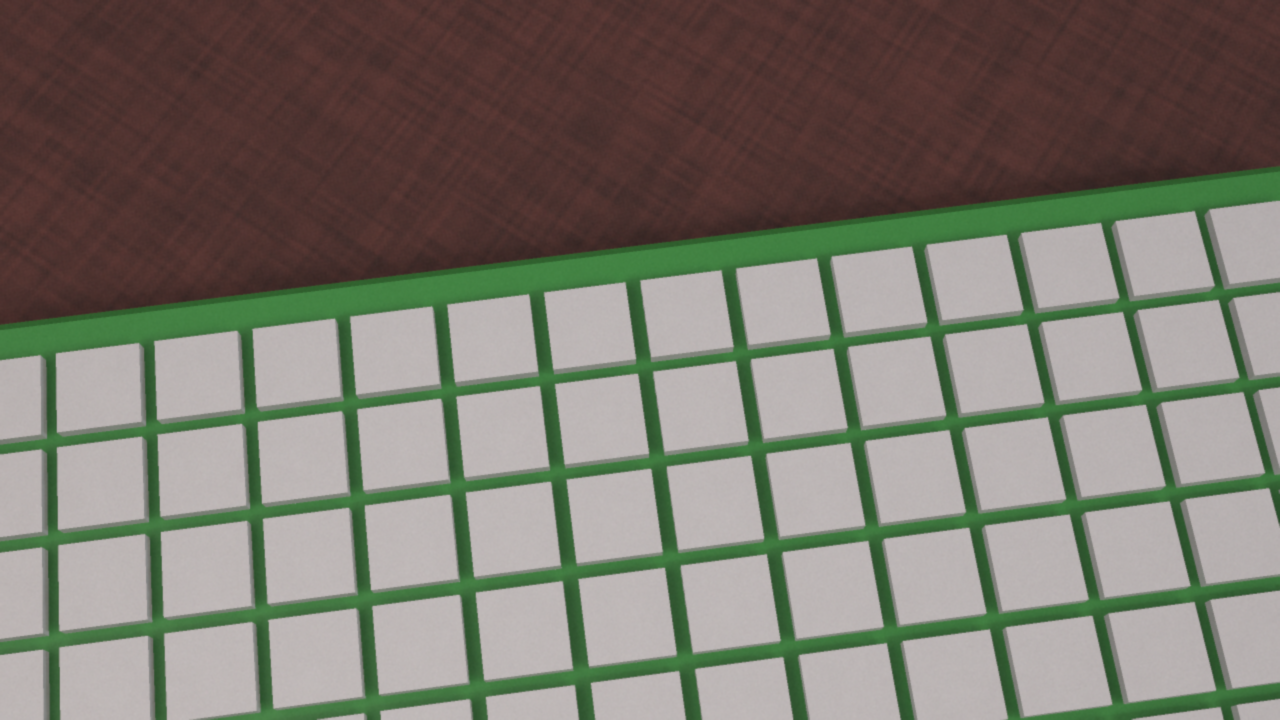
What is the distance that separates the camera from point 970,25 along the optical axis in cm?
34.6

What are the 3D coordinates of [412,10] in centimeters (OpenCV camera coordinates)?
(-5.1, -7.8, 34.8)

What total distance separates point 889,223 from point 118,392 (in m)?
0.15

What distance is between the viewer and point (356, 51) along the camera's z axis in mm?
344

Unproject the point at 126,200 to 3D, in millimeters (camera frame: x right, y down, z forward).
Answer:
(-110, -34, 333)

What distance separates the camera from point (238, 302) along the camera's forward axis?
1.011 feet

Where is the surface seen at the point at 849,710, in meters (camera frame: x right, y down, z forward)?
(0.037, 0.063, 0.279)

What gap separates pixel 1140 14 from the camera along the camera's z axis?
13.63 inches

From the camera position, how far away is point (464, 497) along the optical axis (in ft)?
0.97

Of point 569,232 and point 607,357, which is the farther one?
point 569,232

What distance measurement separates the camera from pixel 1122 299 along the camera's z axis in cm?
30.7

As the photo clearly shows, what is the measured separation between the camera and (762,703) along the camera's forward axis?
0.917ft

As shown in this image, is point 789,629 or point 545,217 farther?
point 545,217

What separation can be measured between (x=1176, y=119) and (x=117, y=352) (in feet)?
0.74

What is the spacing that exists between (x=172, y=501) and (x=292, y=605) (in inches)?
1.19

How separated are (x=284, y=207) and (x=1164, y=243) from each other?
0.18 meters

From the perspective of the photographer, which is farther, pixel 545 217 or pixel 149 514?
pixel 545 217

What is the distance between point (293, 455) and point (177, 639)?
0.129 feet

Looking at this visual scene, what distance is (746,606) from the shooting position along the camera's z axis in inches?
11.23

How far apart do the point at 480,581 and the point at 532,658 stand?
1.8cm

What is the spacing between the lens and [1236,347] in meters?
0.30
